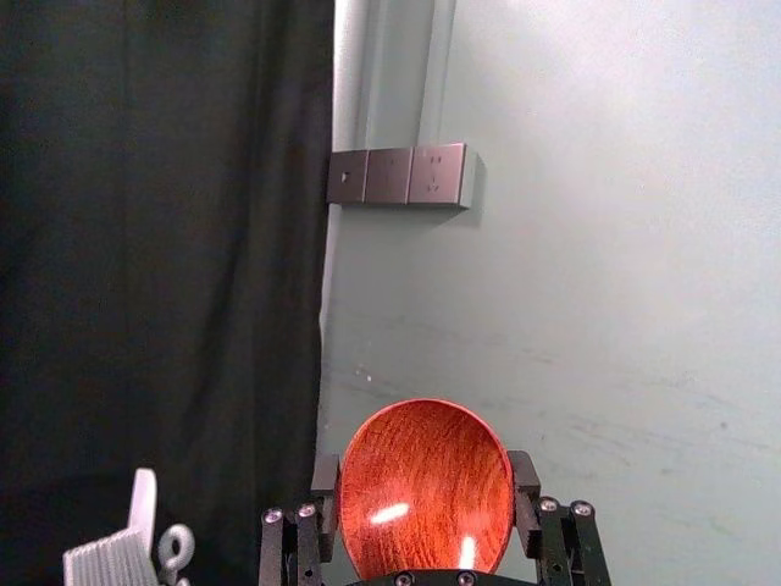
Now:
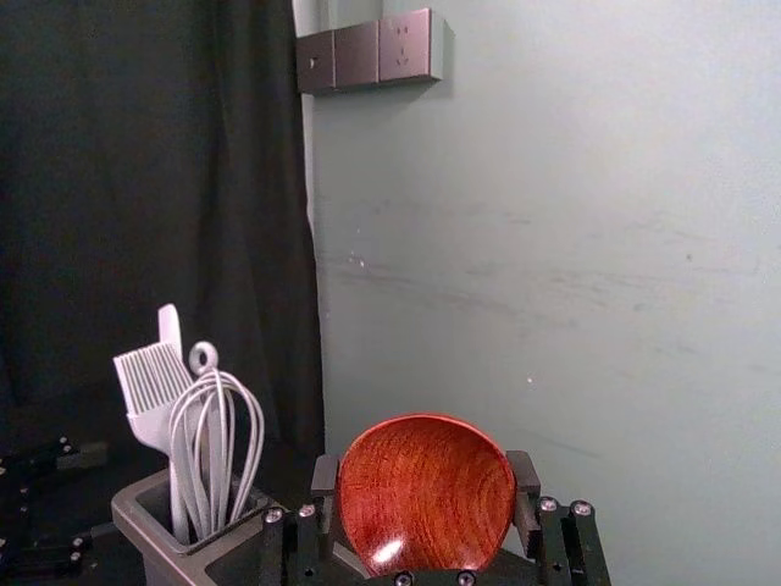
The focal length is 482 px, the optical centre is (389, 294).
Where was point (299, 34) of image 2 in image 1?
[335, 149]
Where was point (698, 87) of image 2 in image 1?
[733, 251]
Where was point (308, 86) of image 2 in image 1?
[337, 197]
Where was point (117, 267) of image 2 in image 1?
[115, 357]
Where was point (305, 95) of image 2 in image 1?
[333, 205]
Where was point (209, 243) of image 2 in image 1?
[214, 339]
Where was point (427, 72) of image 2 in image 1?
[456, 201]
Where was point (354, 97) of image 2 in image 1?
[381, 212]
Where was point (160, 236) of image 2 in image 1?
[166, 328]
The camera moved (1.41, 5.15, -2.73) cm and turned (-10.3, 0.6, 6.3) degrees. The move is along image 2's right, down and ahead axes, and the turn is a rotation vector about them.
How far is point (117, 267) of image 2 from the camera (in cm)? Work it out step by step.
Same point in image 1: (115, 357)
Lens distortion: small
With the camera's turn undone = (115, 357) rotated by (10.3, -0.6, -6.3) degrees = (116, 300)
Disparity in y = 300 - 267 = 33 px
Pixels from centre = 300 - 294 = 6 px
Depth = (focal length × move down - pixels from centre × move ahead) / disparity = (482 × 5.15 - 6 × (-2.73)) / 33 = (2482.3 - (-16.38)) / 33 = 2498.68 / 33 = 75.7 cm
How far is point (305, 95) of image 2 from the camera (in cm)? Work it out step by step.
Same point in image 1: (333, 205)
Lens distortion: small
With the camera's turn undone = (333, 205) rotated by (10.3, -0.6, -6.3) degrees = (310, 119)
Disparity in y = 119 - 95 = 24 px
Pixels from centre = 119 - 294 = -175 px
Depth = (focal length × move down - pixels from centre × move ahead) / disparity = (482 × 5.15 - (-175) × (-2.73)) / 24 = (2482.3 - 477.75) / 24 = 2004.55 / 24 = 83.5 cm
